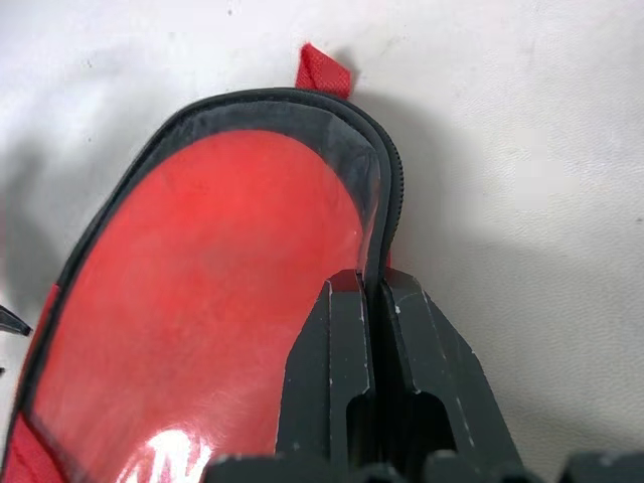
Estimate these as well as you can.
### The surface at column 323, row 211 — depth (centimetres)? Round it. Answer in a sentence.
From the viewpoint of this photo, the surface at column 323, row 211 is 12 cm away.

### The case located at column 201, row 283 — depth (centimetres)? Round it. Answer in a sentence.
From the viewpoint of this photo, the case located at column 201, row 283 is 13 cm away.

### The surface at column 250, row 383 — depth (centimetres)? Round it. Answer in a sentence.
From the viewpoint of this photo, the surface at column 250, row 383 is 11 cm away.

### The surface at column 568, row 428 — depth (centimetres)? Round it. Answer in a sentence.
From the viewpoint of this photo, the surface at column 568, row 428 is 9 cm away.

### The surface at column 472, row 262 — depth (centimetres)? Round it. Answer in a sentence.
From the viewpoint of this photo, the surface at column 472, row 262 is 11 cm away.

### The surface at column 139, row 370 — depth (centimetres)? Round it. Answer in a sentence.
From the viewpoint of this photo, the surface at column 139, row 370 is 14 cm away.

